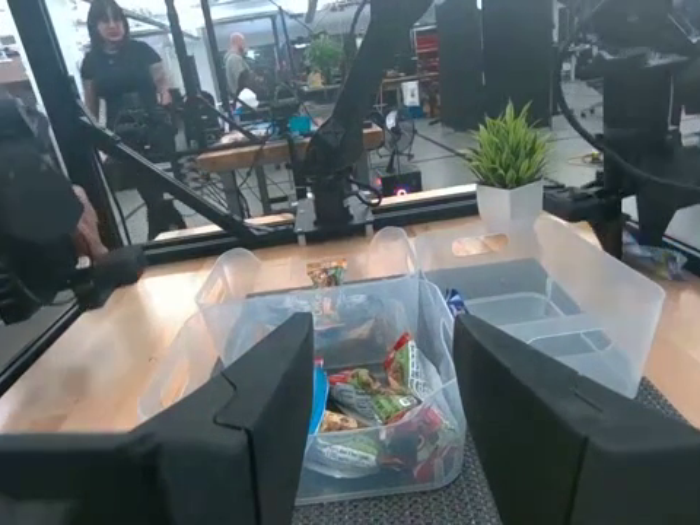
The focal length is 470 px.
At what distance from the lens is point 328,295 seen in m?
0.377

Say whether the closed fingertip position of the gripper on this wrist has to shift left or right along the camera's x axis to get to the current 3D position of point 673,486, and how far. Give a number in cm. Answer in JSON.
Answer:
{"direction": "right", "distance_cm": 2.3}

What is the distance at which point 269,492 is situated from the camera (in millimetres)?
65

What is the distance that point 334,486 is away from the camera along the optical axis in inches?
11.28

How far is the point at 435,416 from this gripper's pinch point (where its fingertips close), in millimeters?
181

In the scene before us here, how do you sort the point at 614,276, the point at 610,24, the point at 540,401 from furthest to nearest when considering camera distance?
the point at 610,24 > the point at 614,276 > the point at 540,401

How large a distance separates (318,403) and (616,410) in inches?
10.95

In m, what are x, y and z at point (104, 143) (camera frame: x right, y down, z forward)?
(-0.359, -0.173, 0.681)

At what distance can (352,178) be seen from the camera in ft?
2.468

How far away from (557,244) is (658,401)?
6.76 inches

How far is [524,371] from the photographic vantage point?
0.077m

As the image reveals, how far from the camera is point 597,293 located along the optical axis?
411 millimetres

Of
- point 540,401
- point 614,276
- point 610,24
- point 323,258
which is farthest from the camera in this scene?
point 323,258

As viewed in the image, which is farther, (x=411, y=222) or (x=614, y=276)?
(x=411, y=222)

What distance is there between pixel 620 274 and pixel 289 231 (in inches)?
19.57

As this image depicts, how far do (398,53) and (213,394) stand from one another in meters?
0.619

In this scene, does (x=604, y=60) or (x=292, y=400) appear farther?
(x=604, y=60)

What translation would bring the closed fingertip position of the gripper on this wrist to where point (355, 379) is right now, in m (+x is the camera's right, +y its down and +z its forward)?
(-0.006, 0.071, 0.249)

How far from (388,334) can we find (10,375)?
15.36 inches

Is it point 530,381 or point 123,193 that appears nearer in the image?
point 530,381

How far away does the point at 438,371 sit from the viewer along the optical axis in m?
0.359

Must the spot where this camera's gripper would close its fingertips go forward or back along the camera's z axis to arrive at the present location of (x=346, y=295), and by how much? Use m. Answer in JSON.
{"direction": "forward", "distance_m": 0.266}

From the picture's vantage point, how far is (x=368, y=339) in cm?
38.4

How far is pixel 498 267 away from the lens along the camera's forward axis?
1.812 ft

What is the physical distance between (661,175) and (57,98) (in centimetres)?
74.7

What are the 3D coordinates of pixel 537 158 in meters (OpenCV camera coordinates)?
(0.248, -0.138, 0.626)

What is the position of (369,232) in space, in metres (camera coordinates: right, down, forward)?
(0.031, -0.047, 0.745)
